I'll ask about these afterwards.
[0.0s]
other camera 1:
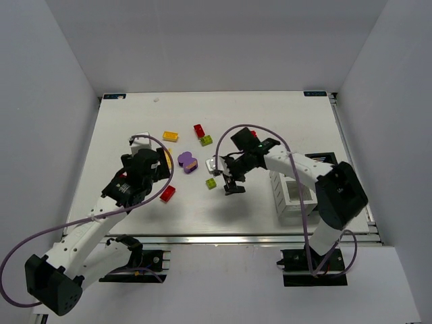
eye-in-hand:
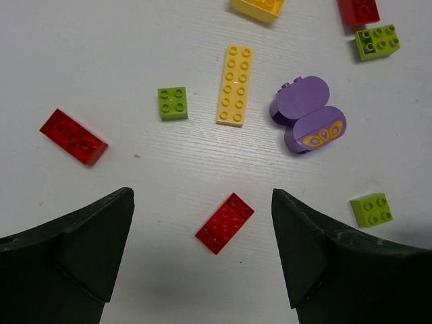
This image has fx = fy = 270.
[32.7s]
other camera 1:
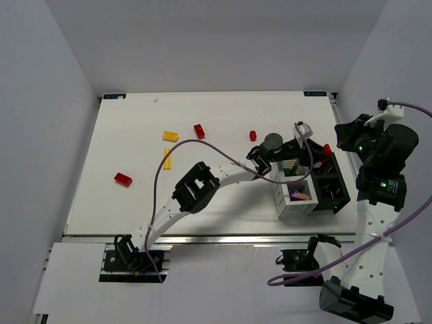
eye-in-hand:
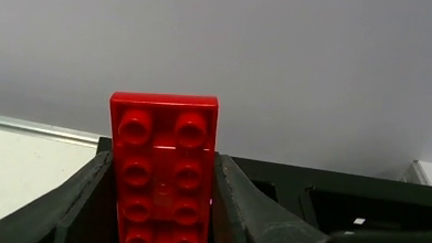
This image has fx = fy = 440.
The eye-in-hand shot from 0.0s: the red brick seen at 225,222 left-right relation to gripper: Right
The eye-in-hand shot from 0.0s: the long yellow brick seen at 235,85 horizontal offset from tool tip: Right by 3.3 cm
